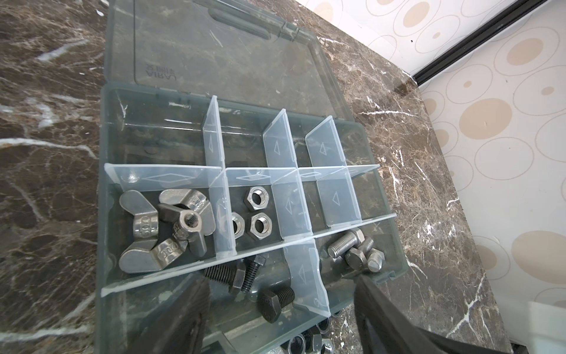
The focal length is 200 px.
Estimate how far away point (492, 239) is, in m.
0.517
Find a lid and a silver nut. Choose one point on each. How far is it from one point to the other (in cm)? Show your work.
Lid: pixel (201, 47), depth ≈ 25.1 cm
Silver nut: pixel (256, 201), depth ≈ 22.2 cm
Gap across the image ≈ 19.3 cm
Depth gap = 25.1 - 22.2 = 2.9 cm
Total distance = √(gap across the image² + depth gap²) = √(19.3² + 2.9²) = 19.5 cm
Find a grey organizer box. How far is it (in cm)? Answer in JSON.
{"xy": [177, 139], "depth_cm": 20.1}
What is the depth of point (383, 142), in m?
0.413
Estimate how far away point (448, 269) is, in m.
0.391
